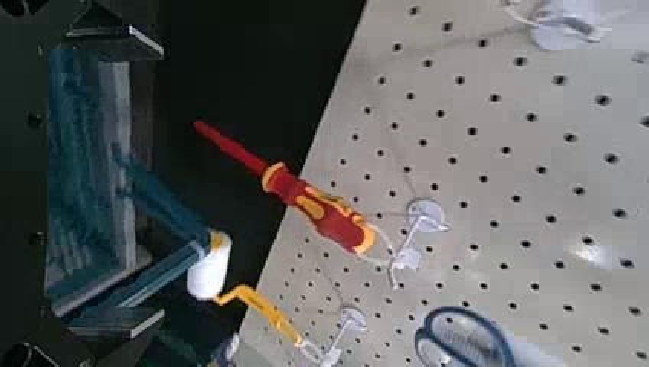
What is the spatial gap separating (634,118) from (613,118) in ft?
0.034

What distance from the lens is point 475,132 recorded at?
0.863 ft

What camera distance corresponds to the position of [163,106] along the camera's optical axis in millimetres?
448

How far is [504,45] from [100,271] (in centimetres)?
45.5

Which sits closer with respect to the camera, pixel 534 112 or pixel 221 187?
pixel 534 112

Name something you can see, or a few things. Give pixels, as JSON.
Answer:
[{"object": "crate", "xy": [69, 153]}, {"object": "handle", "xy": [161, 199]}]

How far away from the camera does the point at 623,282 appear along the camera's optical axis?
0.802ft

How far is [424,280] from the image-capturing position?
32.9 centimetres

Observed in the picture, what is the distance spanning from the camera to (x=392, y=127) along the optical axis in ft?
0.961

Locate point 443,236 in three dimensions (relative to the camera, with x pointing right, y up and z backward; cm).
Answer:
(10.6, -4.5, -30.3)

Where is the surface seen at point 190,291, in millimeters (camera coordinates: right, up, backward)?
(-158, -121, -385)

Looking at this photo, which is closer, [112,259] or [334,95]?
[334,95]

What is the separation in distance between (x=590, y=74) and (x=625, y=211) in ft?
0.327

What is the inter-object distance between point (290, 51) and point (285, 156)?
112 mm

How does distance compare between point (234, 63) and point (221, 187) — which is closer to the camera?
point (234, 63)

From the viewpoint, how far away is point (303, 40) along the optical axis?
0.312 metres

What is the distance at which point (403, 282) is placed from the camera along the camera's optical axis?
34.2cm

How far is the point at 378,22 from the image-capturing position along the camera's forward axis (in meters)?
0.268
